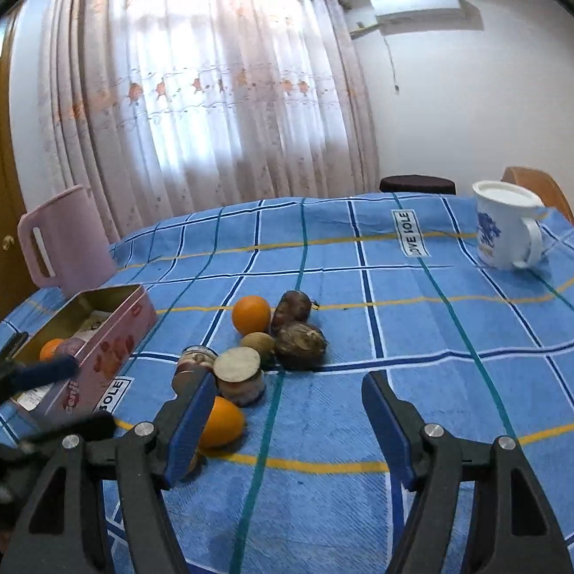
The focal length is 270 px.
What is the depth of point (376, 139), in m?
2.086
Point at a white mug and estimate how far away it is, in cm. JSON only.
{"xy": [508, 210], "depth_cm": 21.9}
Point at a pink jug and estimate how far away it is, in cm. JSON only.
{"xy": [69, 224], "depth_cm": 38.4}
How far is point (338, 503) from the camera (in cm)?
11.0
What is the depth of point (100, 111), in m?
0.707
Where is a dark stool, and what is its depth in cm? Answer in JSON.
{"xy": [420, 184], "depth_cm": 165.2}
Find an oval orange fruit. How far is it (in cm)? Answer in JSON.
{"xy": [251, 311], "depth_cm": 23.5}
